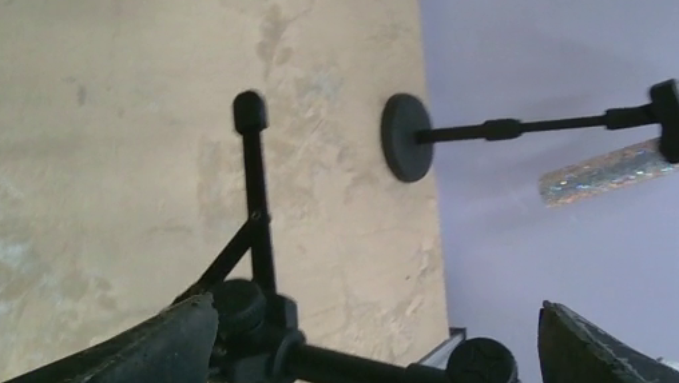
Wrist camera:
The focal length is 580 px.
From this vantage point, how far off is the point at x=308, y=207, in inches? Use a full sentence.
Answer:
The depth of the point at x=308, y=207 is 22.3 in.
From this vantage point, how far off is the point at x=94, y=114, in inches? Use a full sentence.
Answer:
The depth of the point at x=94, y=114 is 15.8 in.
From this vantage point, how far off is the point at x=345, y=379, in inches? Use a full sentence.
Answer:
The depth of the point at x=345, y=379 is 7.7 in.
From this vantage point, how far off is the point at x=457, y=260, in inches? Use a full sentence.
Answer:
The depth of the point at x=457, y=260 is 31.3 in.
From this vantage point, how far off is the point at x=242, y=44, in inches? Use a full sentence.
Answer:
The depth of the point at x=242, y=44 is 20.0 in.
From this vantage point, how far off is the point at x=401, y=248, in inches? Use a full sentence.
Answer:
The depth of the point at x=401, y=248 is 27.6 in.
